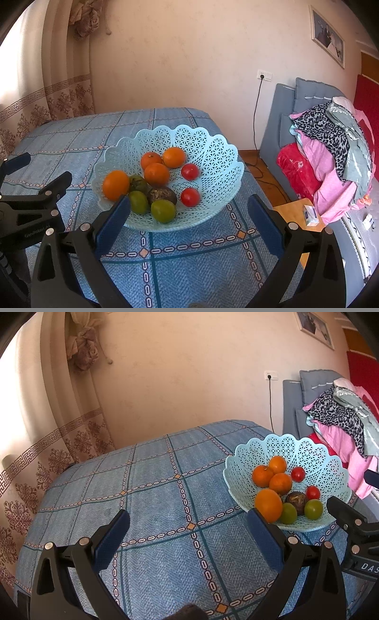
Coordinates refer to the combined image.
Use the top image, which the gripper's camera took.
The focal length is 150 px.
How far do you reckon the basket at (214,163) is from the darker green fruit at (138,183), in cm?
12.6 cm

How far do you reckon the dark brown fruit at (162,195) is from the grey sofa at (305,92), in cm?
150.9 cm

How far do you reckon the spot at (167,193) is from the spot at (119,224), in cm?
10.4 cm

